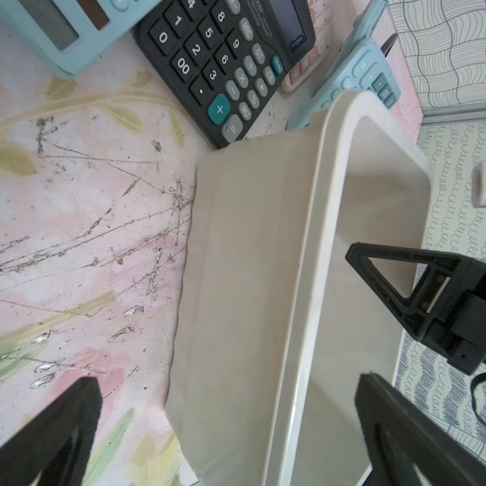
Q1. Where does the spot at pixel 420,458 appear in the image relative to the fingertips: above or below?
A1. In the image, the spot at pixel 420,458 is below the fingertips.

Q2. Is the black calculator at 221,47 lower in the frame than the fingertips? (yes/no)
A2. No.

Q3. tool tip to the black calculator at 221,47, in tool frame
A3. Roughly 0.6 cm left, 11.6 cm up and 20.3 cm forward.

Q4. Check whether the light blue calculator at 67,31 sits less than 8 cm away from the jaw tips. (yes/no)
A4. No

